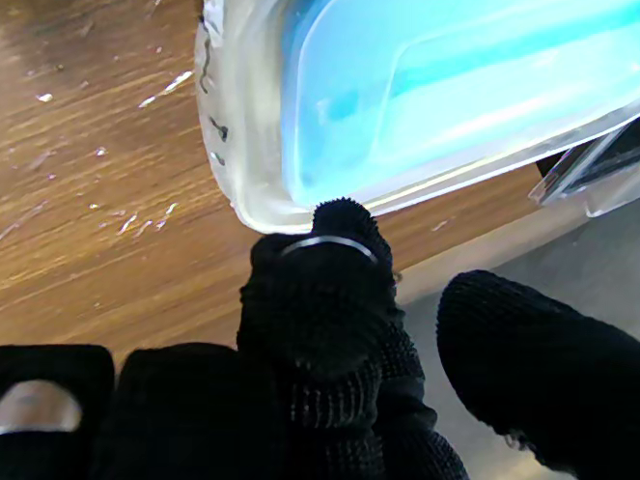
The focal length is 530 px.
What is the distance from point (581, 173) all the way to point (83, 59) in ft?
0.809

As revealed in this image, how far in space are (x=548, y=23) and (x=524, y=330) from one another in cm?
8.9

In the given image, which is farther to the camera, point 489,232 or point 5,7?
point 489,232

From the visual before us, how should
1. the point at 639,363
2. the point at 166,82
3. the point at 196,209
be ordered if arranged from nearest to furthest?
the point at 639,363, the point at 166,82, the point at 196,209

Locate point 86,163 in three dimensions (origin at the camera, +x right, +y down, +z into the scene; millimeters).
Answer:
(-75, -25, 161)

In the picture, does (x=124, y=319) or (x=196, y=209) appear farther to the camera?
(x=124, y=319)

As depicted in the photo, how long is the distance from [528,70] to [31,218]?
0.160 meters

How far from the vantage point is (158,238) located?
224 millimetres

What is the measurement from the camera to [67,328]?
26.1 cm

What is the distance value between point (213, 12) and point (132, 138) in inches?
3.44

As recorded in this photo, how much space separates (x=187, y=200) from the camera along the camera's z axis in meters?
0.209

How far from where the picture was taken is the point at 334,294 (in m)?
0.066

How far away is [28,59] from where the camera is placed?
0.393 ft

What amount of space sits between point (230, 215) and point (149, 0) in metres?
0.123

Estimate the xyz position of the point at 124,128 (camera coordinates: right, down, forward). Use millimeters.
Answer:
(-60, -34, 156)

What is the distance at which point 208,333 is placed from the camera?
376 millimetres

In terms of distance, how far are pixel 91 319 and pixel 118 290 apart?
3.1cm

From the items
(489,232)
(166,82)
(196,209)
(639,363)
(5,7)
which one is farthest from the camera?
(489,232)

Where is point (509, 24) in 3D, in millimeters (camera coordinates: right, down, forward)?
(42, -49, 128)

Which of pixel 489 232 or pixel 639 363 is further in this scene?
pixel 489 232

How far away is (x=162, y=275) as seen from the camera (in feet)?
0.853

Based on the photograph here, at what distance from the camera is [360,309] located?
0.219ft

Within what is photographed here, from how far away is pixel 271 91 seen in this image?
0.352 ft
